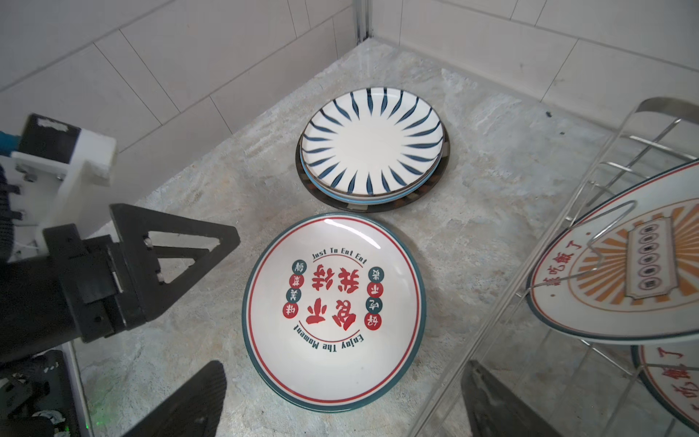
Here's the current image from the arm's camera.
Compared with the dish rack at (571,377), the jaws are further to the left in the image.
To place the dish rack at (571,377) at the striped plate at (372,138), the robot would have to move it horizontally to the left in the image.
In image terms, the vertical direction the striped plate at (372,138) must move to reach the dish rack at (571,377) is down.
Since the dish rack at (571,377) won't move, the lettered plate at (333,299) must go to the right in the image to meet it.
